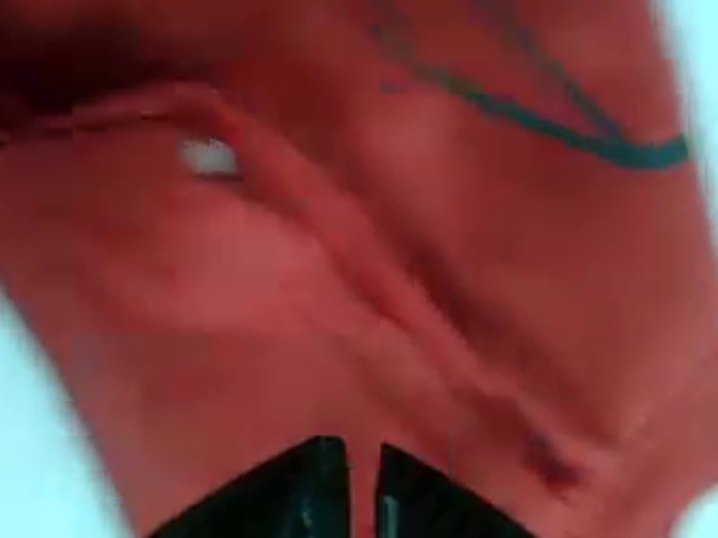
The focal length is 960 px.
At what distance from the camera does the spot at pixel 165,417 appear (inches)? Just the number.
7.7

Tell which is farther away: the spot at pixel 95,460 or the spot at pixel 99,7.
spot at pixel 95,460

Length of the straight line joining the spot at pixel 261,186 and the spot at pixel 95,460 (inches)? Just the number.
2.7

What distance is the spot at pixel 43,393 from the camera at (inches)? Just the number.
7.8

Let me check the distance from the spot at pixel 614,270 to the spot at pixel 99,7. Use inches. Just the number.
4.1

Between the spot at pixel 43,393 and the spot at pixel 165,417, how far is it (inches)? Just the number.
1.0

